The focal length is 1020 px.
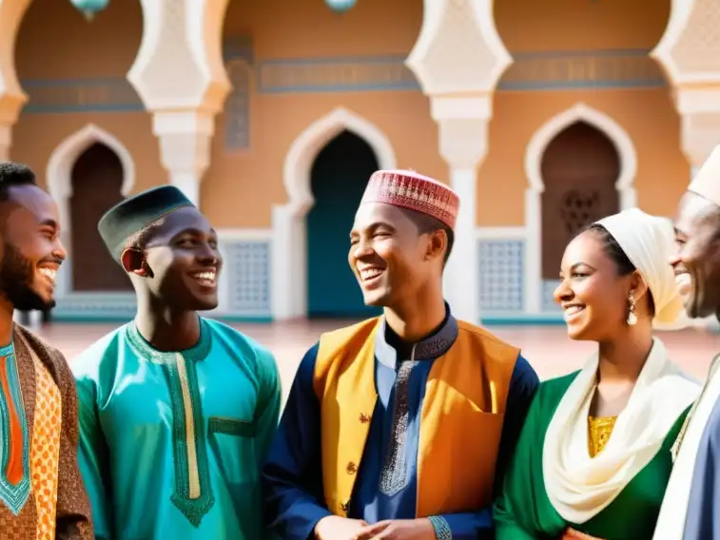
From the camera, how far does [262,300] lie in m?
9.88

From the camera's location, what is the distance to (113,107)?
10044 mm

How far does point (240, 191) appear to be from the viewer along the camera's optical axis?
388 inches

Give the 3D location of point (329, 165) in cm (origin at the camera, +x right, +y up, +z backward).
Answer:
(-34, 115, -1134)

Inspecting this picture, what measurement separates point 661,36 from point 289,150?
3609 mm

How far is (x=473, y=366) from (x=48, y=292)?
763 mm

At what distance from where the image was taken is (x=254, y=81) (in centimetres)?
987

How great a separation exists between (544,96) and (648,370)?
26.4ft

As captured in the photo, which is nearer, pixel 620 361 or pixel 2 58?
pixel 620 361

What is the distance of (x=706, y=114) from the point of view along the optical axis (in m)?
7.35

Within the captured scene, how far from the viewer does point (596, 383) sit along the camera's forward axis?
179 centimetres

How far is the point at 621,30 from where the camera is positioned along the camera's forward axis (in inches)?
369

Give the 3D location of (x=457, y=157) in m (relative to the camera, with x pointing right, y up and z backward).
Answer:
(0.72, 0.84, -7.65)

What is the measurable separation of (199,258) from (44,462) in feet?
1.66

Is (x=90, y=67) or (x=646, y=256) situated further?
(x=90, y=67)

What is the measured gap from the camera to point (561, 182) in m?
9.72

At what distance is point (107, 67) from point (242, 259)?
2352 mm

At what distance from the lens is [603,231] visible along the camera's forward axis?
5.87 feet

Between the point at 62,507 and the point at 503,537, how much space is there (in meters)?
0.72

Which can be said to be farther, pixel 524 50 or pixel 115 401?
pixel 524 50

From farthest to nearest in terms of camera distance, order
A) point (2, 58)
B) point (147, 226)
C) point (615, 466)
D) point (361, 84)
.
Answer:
1. point (361, 84)
2. point (2, 58)
3. point (147, 226)
4. point (615, 466)

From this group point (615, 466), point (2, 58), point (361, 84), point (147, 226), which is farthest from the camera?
point (361, 84)

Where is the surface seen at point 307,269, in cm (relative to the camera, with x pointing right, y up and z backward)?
(-57, 1, -1124)
